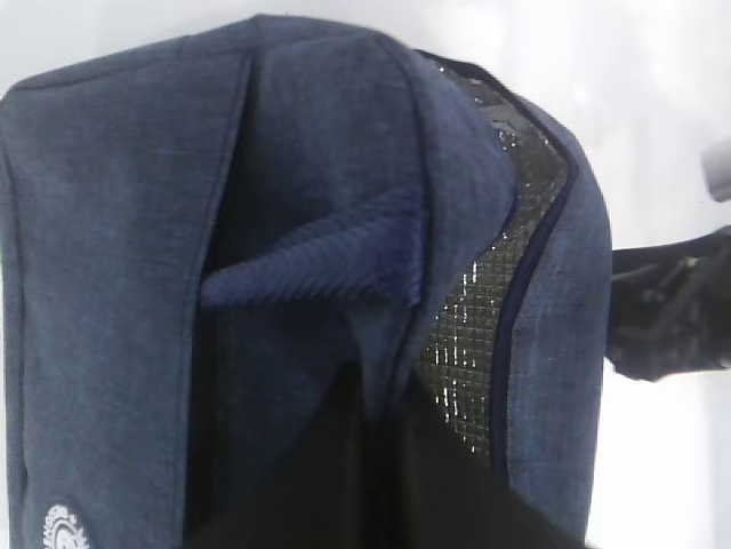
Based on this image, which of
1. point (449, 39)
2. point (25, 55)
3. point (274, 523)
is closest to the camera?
point (274, 523)

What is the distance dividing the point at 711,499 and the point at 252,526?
1.782 ft

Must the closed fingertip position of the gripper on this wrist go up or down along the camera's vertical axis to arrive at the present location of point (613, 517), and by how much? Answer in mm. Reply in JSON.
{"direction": "down", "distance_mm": 161}

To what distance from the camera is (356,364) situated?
0.375ft

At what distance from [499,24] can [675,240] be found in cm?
22.8

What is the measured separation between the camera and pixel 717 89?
19.64 inches

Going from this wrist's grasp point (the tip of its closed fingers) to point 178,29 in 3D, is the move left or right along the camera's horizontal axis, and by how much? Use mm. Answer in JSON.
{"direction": "left", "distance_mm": 101}

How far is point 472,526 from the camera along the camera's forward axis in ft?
0.212

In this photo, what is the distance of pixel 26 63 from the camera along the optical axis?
267 mm

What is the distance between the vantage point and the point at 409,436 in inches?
3.42

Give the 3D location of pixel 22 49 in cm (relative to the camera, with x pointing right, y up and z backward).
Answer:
(-16.2, 9.7, -26.7)

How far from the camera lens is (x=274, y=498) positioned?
71 millimetres

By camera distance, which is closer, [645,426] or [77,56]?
[77,56]

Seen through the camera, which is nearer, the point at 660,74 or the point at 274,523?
the point at 274,523

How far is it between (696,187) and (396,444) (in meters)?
0.484

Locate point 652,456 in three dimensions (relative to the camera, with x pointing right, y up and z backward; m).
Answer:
(0.227, -0.159, -0.449)

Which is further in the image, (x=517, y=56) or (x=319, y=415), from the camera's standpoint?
(x=517, y=56)

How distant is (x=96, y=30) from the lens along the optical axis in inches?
11.08

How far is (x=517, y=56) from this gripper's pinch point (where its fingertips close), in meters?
0.347

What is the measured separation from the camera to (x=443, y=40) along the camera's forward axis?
0.374 m

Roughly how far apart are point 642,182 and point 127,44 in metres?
0.380

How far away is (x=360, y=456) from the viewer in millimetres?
84

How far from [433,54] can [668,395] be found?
329 millimetres

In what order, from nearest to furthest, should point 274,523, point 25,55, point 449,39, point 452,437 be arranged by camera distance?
point 274,523 → point 452,437 → point 25,55 → point 449,39

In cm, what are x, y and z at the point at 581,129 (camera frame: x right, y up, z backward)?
(16.2, 9.4, -42.4)

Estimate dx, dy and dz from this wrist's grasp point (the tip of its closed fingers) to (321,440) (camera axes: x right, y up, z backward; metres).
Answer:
(-0.009, 0.007, 0.034)

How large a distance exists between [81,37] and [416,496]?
0.945ft
